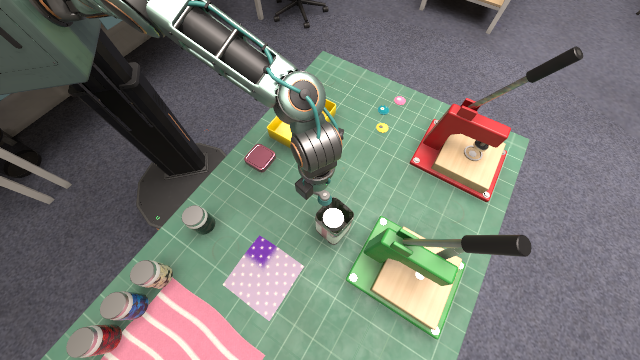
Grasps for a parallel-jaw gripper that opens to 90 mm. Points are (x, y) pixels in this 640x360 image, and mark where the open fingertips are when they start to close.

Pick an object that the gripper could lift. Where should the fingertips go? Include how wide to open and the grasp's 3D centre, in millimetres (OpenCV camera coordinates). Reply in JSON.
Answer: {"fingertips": [[143, 291], [158, 257]], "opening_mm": 76, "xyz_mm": [-400, 223, 620]}

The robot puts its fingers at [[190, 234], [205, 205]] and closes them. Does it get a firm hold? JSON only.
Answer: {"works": true}

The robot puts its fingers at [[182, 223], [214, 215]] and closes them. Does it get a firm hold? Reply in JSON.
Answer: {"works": true}

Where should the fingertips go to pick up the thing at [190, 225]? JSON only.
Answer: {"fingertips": [[187, 231], [209, 207]]}

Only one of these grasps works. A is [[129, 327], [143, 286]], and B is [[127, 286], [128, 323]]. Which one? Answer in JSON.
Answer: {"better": "B", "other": "slips"}

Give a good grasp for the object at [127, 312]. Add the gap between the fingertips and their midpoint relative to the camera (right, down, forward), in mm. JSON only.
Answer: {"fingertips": [[117, 324], [129, 287]], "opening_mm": 75, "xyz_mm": [-443, 282, 591]}

